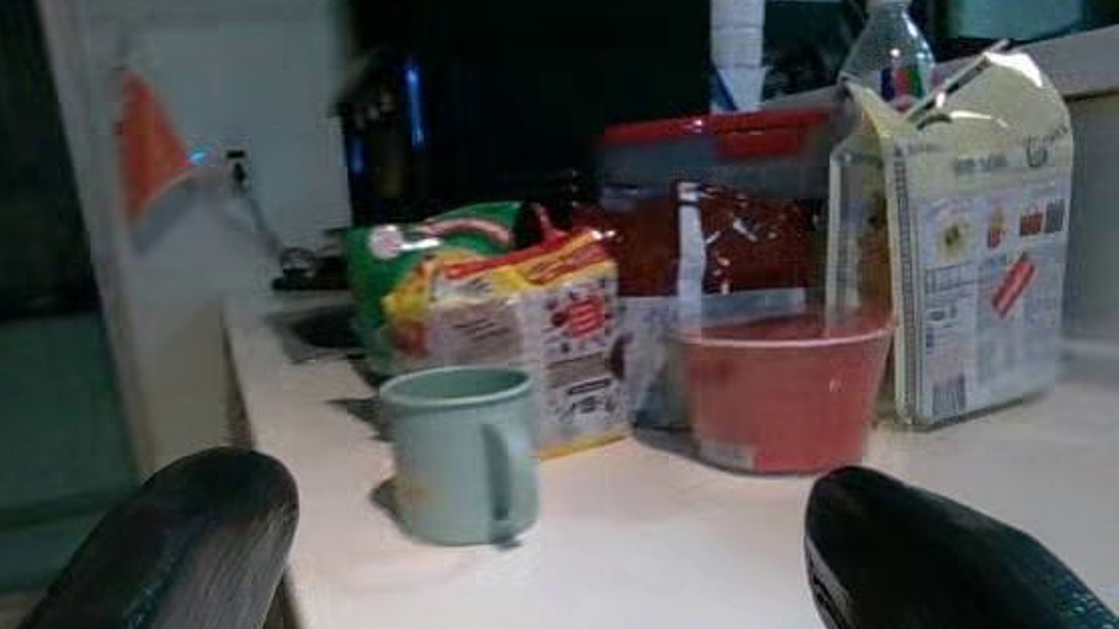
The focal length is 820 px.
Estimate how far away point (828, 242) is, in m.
0.538
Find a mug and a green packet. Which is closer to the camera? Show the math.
Mug: pixel (461, 423), depth ~ 40.3 cm
Green packet: pixel (384, 252), depth ~ 57.9 cm
Depths: 40.3 < 57.9
Closer to the camera: mug
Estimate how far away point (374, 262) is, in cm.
58.0
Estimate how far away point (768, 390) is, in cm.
45.5
